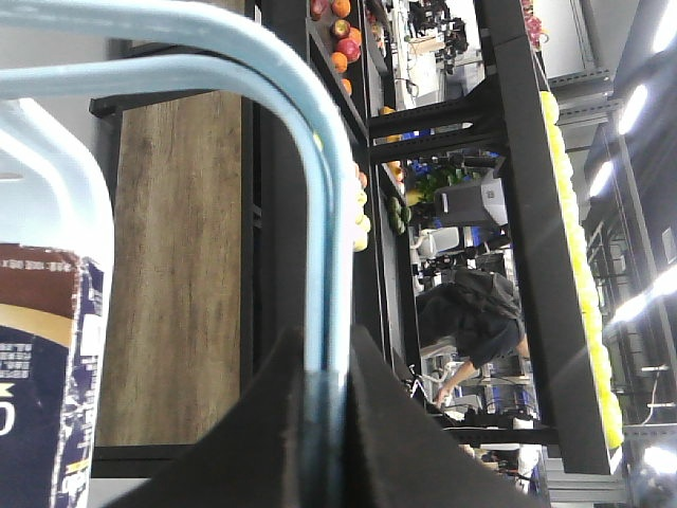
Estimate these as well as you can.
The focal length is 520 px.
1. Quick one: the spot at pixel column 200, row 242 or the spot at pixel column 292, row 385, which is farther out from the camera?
the spot at pixel column 200, row 242
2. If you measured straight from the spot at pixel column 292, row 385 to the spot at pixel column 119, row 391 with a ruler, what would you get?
roughly 4.6 feet
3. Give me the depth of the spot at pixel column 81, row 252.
roughly 0.8 feet
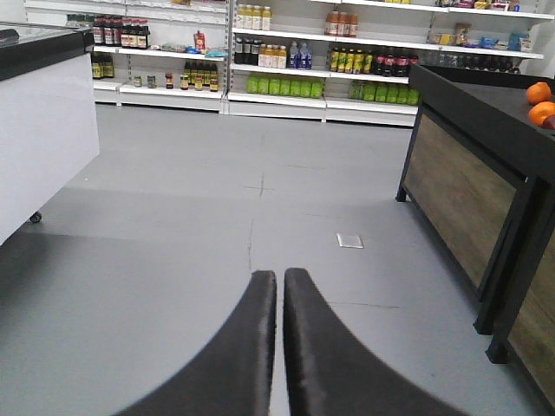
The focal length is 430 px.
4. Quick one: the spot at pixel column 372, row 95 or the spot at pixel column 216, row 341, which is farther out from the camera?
the spot at pixel column 372, row 95
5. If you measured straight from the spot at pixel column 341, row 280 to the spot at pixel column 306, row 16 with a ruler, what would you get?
roughly 9.7 feet
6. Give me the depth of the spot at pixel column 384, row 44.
roughly 12.5 feet
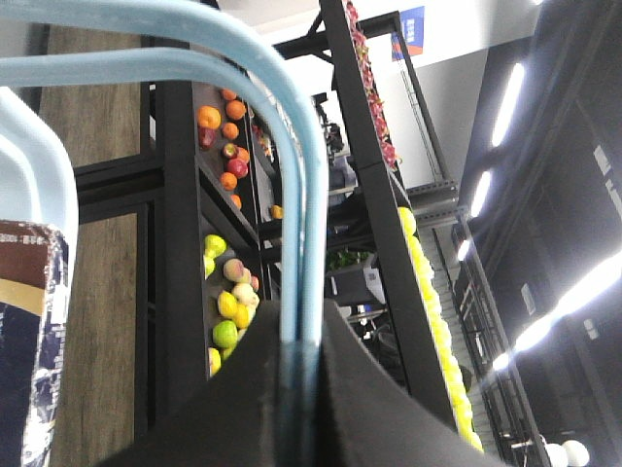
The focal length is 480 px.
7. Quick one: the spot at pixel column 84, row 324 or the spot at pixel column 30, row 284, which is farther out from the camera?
the spot at pixel column 84, row 324
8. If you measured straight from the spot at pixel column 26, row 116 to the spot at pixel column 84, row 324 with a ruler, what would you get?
roughly 4.2 feet
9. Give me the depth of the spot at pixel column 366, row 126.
roughly 5.9 feet
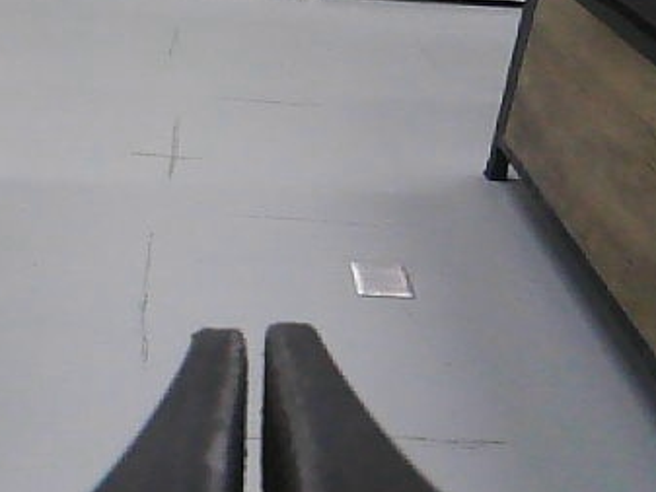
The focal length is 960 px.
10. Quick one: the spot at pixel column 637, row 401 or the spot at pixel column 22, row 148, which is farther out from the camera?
the spot at pixel column 22, row 148
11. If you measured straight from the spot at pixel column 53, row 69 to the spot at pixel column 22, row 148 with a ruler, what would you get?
roughly 1.8 feet
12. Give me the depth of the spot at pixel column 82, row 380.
roughly 5.2 feet
